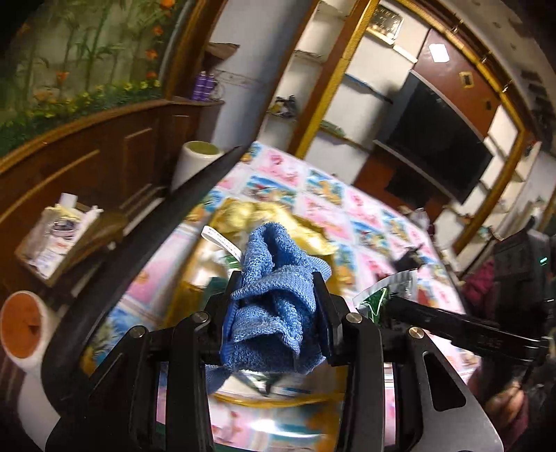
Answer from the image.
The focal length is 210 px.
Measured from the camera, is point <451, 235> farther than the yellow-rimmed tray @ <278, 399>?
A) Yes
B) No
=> A) Yes
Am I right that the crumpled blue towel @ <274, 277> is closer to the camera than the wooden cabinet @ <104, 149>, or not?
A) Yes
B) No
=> A) Yes
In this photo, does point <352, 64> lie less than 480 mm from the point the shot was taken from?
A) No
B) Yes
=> A) No
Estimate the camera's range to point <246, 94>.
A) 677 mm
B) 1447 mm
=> B) 1447 mm
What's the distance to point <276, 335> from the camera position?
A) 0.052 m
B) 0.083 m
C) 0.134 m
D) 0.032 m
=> B) 0.083 m
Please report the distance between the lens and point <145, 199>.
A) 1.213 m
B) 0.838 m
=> A) 1.213 m
